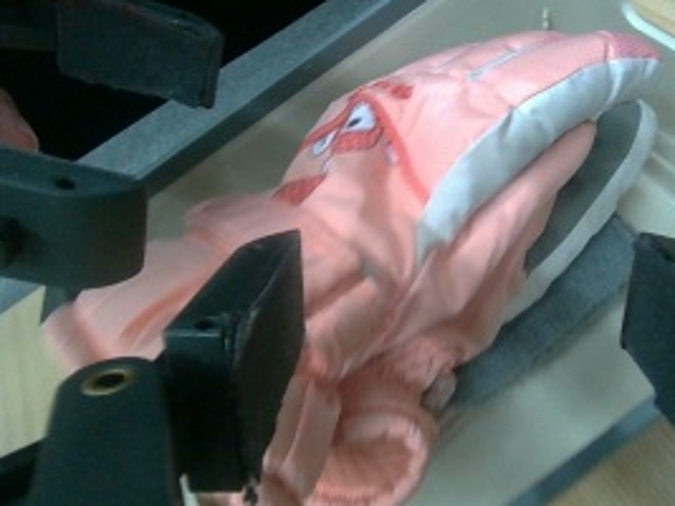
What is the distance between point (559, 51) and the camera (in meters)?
0.164

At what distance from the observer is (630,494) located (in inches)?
7.47

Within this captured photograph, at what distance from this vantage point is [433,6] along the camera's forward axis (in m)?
0.245

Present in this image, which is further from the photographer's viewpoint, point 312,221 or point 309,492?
point 312,221

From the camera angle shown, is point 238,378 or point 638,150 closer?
point 238,378

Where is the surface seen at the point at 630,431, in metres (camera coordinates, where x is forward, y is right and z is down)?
(0.126, 0.072, 0.044)

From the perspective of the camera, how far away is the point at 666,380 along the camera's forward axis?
0.280ft

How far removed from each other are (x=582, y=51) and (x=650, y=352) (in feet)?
0.362

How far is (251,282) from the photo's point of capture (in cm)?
8.0

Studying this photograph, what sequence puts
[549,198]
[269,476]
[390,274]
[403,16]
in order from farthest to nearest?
[403,16]
[549,198]
[390,274]
[269,476]

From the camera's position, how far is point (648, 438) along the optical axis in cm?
19.5

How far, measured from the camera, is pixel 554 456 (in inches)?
8.03

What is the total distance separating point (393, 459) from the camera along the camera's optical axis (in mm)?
159

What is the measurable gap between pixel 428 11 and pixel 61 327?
19.8 centimetres

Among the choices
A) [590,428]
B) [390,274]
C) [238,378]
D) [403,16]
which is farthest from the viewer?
[403,16]

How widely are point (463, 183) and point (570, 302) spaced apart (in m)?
0.096

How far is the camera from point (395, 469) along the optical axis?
0.517 ft

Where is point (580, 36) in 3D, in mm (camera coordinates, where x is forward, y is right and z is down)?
(169, 79, -70)

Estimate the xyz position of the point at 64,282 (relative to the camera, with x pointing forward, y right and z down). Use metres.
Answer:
(0.104, -0.047, 0.005)

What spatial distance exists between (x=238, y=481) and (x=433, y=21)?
23.0 centimetres

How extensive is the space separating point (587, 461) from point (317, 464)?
65 mm

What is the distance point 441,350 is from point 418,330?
0.051 feet

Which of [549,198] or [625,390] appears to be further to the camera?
[625,390]
